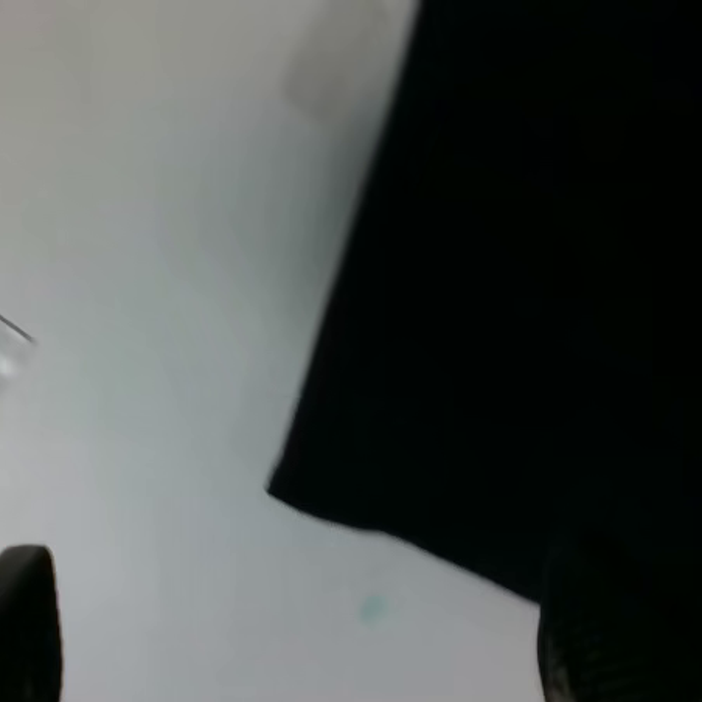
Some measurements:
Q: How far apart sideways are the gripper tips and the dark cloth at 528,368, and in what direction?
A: Right by 6.7 cm.
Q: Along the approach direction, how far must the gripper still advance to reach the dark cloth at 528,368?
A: 12.8 cm.
